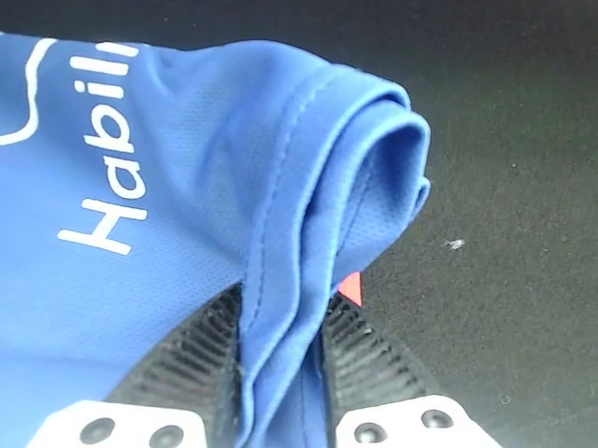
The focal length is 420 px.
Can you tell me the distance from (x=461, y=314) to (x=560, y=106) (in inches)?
5.50

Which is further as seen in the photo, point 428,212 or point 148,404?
point 428,212

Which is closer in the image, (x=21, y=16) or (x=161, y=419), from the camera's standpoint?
(x=161, y=419)

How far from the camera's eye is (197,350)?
9.6 centimetres

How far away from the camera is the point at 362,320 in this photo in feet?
0.346

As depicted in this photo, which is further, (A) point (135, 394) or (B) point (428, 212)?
(B) point (428, 212)

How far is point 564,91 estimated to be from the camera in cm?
25.6

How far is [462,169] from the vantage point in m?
0.236

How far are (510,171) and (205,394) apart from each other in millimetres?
219

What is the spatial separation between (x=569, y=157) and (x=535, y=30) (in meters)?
0.079

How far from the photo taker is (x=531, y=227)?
23.9 centimetres

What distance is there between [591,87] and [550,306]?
13.8 centimetres

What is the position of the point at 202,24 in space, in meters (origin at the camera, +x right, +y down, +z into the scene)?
(-0.045, -0.096, 0.212)

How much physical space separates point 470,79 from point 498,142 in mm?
39

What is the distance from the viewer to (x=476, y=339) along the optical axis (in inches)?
8.87

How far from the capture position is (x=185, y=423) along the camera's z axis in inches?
2.90

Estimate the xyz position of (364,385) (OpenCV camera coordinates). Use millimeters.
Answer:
(14, 34, 86)

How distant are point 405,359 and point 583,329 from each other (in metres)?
0.205

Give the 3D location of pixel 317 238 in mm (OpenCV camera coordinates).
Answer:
(6, 5, 103)

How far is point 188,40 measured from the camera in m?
0.209

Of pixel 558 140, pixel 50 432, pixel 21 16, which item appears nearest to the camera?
pixel 50 432

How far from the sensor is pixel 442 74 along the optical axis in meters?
0.240

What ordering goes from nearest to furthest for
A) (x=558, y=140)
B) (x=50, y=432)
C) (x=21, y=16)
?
(x=50, y=432) → (x=21, y=16) → (x=558, y=140)
